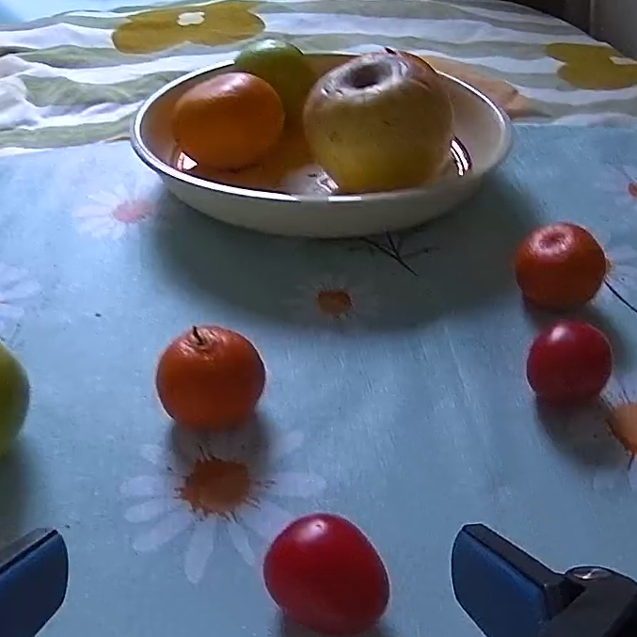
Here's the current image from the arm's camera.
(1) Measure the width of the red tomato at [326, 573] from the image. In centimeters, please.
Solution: About 3.5cm.
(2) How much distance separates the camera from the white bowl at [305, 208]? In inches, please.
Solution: About 11.4in.
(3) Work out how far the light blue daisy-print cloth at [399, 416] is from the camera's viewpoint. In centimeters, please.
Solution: About 24.6cm.
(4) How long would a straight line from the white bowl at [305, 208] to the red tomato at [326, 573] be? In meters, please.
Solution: About 0.165m.
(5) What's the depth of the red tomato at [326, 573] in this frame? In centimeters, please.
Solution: About 17.8cm.
